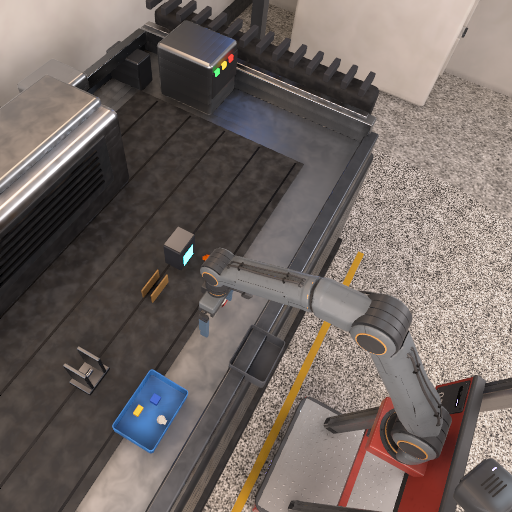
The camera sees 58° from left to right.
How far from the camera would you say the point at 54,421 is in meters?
1.386

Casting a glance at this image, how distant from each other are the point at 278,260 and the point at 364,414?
0.689 meters

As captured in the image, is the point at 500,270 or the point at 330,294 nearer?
the point at 330,294

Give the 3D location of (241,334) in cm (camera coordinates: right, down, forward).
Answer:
(-5.0, 27.1, 160.4)

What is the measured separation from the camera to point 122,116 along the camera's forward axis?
6.892ft

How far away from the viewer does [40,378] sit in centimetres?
144.8

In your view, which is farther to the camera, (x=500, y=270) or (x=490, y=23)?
(x=490, y=23)

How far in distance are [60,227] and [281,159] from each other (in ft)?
3.165

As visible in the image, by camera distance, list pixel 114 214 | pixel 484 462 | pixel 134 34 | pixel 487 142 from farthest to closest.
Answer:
pixel 487 142 → pixel 134 34 → pixel 114 214 → pixel 484 462

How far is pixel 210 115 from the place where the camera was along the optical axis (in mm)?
2176

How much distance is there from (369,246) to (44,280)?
1.947 metres

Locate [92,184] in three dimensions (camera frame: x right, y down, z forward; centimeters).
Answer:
(-58.0, -25.4, 165.2)

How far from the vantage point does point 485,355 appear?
2594mm

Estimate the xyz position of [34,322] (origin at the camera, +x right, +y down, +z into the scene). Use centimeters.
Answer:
(-73.4, 22.0, 154.3)

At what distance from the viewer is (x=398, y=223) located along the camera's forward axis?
9.980 feet

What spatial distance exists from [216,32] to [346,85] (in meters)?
0.627

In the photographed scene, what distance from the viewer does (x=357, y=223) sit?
3.008 meters

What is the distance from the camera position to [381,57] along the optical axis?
139.26 inches

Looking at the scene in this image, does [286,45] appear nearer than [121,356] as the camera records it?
No

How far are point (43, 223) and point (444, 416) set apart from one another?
1.313 m

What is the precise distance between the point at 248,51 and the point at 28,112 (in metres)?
1.080

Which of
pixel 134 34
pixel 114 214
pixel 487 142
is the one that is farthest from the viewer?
pixel 487 142

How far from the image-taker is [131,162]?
1960mm
